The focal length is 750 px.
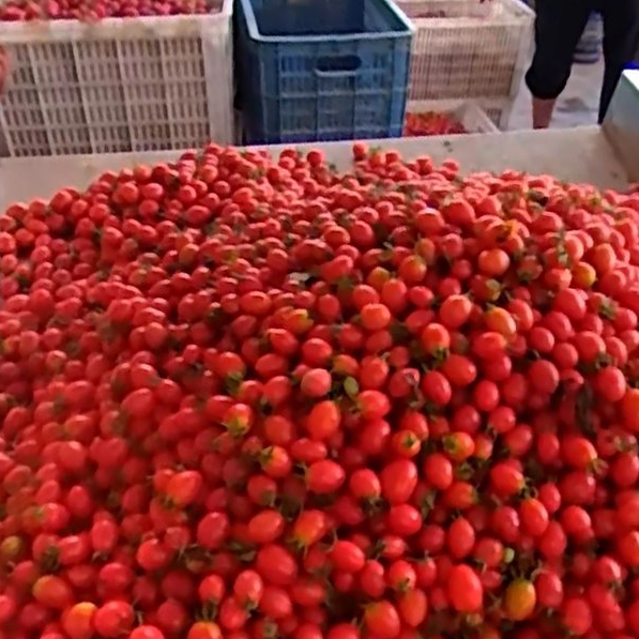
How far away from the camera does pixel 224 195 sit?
1.011m

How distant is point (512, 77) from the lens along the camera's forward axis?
2761 millimetres

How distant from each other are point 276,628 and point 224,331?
0.273m

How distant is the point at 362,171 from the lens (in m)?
1.170

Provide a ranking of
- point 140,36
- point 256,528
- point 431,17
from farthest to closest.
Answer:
point 431,17, point 140,36, point 256,528

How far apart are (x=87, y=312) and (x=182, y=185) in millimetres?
252

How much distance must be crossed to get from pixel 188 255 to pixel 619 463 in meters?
0.516

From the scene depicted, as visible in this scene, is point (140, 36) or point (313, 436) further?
point (140, 36)

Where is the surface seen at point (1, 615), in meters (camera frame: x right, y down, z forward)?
(-0.247, 0.230, 0.584)

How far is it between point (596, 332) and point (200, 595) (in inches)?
15.69

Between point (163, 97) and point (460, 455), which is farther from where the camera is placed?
point (163, 97)

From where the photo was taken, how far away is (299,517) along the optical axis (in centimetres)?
56.6

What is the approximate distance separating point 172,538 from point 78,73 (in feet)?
3.831

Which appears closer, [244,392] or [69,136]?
[244,392]

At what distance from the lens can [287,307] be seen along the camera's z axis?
2.206 feet

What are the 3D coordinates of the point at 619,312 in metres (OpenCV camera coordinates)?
(0.276, -0.007, 0.684)

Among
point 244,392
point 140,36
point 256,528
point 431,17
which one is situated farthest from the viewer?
point 431,17

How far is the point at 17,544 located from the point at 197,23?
112.8cm

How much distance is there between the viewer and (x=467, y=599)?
1.813ft

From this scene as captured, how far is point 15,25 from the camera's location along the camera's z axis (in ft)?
4.750

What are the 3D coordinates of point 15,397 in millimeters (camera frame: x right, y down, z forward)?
(-323, 83, 802)

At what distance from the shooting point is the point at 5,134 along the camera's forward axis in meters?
1.518

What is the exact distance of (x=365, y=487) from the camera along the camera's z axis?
0.571 m
